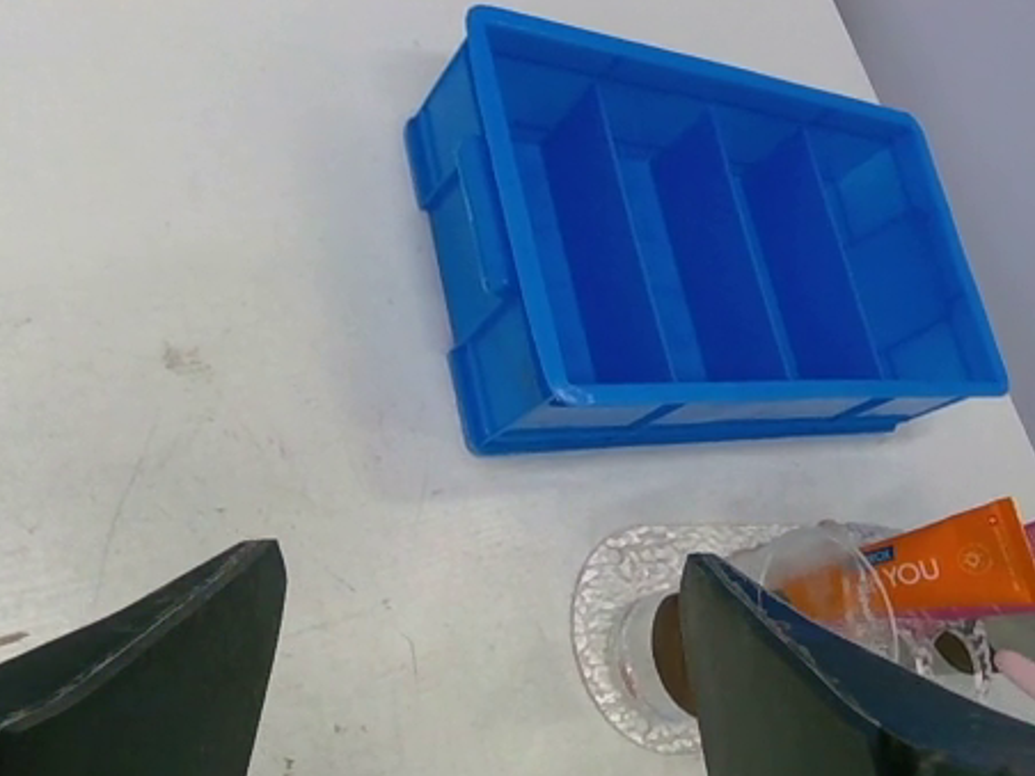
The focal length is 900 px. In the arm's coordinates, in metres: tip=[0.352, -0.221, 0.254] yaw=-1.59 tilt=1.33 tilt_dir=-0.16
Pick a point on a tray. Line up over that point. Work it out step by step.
Tray: pixel (617, 619)
Spot straight below the gripper: (179, 721)
Gap right in the picture ≈ 0.202 m
Gap up in the picture ≈ 0.066 m
Picture right, in the arm's axes = (cos(yaw), sin(yaw)) = (cos(-1.59), sin(-1.59)) = (-0.019, -1.000)
Picture up, in the arm's axes = (-sin(yaw), cos(yaw)) = (1.000, -0.019)
Move = gap right · picture right + gap up · picture up = 0.202 · (-0.019, -1.000) + 0.066 · (1.000, -0.019) = (0.062, -0.203) m
Target = tip + move = (0.352, -0.221) + (0.062, -0.203) = (0.414, -0.424) m
Length of the move = √(0.062² + (-0.203)²) = 0.212 m
Lined up before the move (within 0.02 m)? 0.212 ≥ 0.02, so no
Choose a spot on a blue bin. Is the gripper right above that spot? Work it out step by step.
Blue bin: pixel (697, 250)
Spot straight below the gripper: (179, 721)
Gap right in the picture ≈ 0.246 m
Gap up in the picture ≈ 0.285 m
Picture right, in the arm's axes = (cos(yaw), sin(yaw)) = (cos(-1.59), sin(-1.59)) = (-0.019, -1.000)
Picture up, in the arm's axes = (-sin(yaw), cos(yaw)) = (1.000, -0.019)
Move = gap right · picture right + gap up · picture up = 0.246 · (-0.019, -1.000) + 0.285 · (1.000, -0.019) = (0.280, -0.251) m
Target = tip + move = (0.352, -0.221) + (0.280, -0.251) = (0.632, -0.472) m
Length of the move = √(0.280² + (-0.251)²) = 0.376 m
Lined up (within 0.02 m)? 0.376 ≥ 0.02, so no
